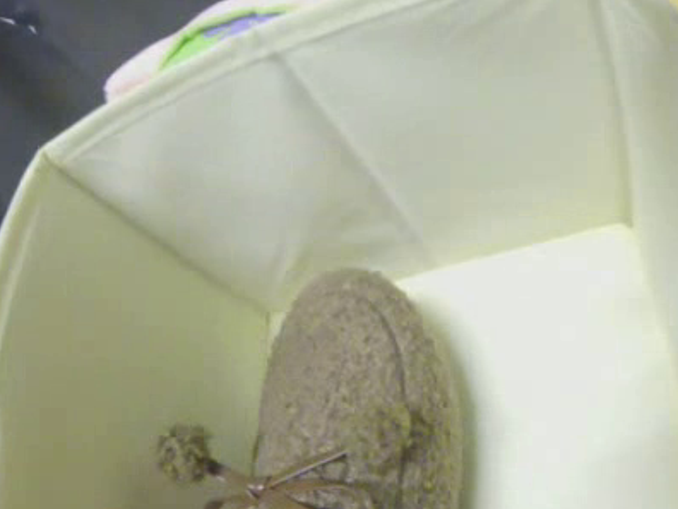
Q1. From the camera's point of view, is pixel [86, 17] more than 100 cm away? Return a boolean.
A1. False

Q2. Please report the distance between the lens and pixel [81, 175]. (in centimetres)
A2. About 19.5 cm

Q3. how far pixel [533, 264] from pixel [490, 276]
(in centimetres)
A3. About 2.1 cm

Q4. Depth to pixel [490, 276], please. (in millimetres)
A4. About 247 mm

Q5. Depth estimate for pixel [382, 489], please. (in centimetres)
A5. About 14.0 cm

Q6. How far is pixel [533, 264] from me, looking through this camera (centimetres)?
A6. About 23.9 cm

